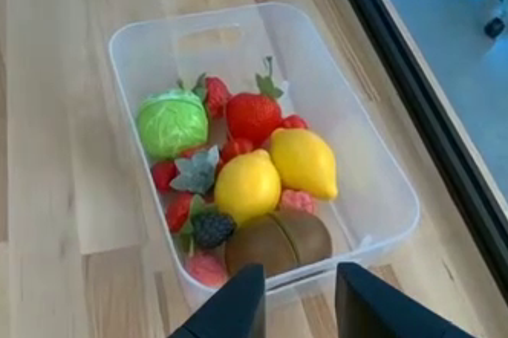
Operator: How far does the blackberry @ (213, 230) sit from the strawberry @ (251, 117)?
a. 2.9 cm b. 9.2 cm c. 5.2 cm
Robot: b
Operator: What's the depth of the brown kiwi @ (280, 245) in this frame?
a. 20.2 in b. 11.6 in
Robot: b
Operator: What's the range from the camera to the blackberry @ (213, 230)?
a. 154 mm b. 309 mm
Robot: b
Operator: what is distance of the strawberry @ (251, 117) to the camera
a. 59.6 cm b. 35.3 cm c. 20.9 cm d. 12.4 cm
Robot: b
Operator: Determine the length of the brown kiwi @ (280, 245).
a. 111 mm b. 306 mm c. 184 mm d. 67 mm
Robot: d
